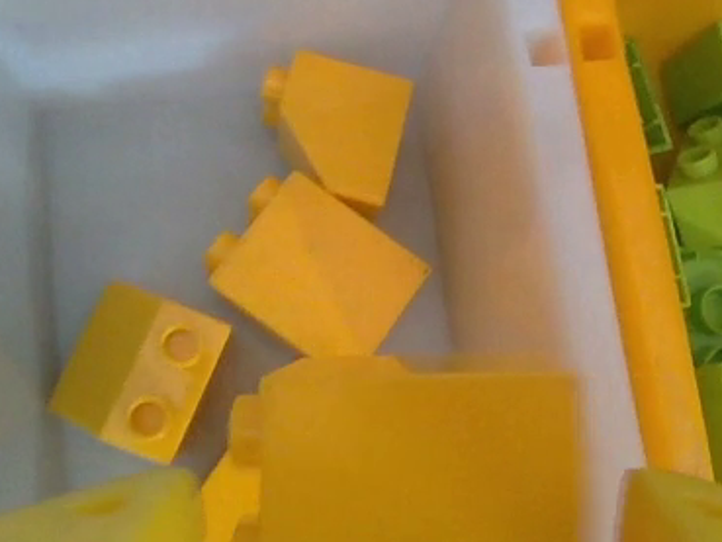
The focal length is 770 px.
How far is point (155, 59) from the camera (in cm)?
17.6
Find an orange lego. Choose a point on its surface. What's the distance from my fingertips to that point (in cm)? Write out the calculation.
Where the fingertips would meet: pixel (409, 513), depth ≈ 9.3 cm
Orange lego: pixel (147, 351), depth ≈ 16.0 cm
Forward = object depth − fingertip depth = 16.0 − 9.3 = 6.7 cm
Right of the fingertips ≈ -5.4 cm
Down from the fingertips ≈ -0.8 cm
Distance = √(forward² + right² + down²) = √(6.7² + (-5.4)² + (-0.8)²) = 8.6 cm
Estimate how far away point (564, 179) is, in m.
0.134
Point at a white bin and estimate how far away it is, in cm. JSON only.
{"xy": [51, 57], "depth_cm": 16.6}
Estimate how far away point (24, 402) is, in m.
0.160
